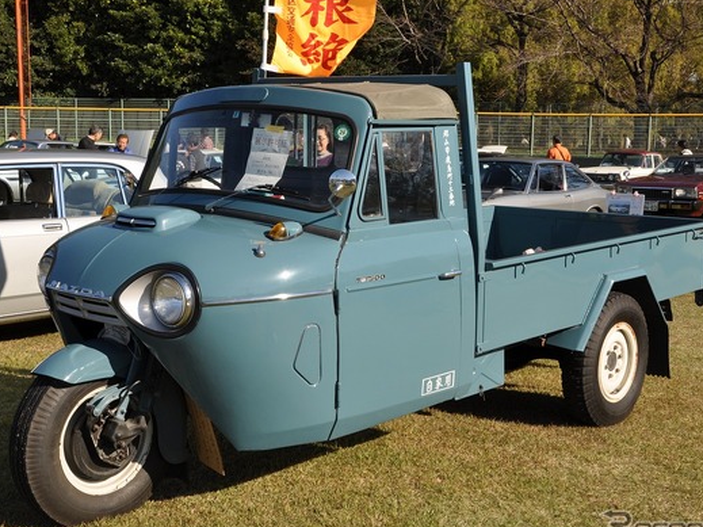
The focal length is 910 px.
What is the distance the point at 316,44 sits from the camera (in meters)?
10.6

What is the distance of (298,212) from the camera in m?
4.52

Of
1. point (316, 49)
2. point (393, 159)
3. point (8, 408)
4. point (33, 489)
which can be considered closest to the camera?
point (33, 489)

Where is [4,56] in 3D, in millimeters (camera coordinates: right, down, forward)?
(-17985, -10749, 47016)

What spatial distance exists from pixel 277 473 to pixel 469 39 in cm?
3437

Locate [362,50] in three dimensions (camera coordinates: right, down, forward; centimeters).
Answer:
(52, -1020, 4366)

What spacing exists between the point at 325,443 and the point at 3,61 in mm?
46932

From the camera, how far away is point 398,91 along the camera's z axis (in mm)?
4853

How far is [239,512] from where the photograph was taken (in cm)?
451

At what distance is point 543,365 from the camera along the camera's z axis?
25.2 ft

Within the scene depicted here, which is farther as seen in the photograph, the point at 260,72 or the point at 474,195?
the point at 260,72

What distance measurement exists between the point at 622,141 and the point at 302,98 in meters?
28.3

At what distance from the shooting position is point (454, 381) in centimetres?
493

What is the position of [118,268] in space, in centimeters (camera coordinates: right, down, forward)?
(-106, 2, 411)

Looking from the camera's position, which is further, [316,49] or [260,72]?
[316,49]

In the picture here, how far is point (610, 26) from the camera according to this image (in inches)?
1480

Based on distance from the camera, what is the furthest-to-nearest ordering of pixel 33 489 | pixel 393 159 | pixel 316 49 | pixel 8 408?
pixel 316 49 → pixel 8 408 → pixel 393 159 → pixel 33 489

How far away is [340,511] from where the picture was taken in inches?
179

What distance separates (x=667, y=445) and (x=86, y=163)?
563cm

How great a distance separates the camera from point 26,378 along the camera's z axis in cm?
693

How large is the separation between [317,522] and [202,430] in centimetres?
72

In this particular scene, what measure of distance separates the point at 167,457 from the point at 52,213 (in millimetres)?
4305

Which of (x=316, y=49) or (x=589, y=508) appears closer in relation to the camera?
(x=589, y=508)
